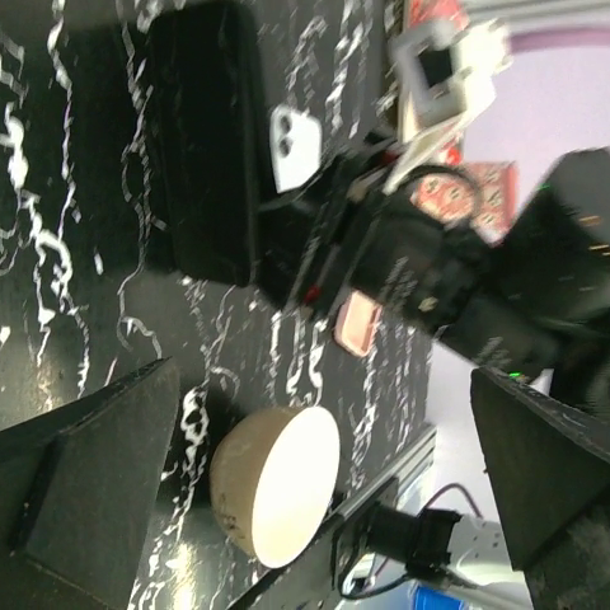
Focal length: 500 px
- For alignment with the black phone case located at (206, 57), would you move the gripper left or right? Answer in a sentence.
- To line up with the black phone case located at (206, 57), the gripper must shift left.
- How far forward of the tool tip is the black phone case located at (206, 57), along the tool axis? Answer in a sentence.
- Depth-wise, along the approach, the black phone case located at (206, 57) lies in front of the fingers by 17.8cm.
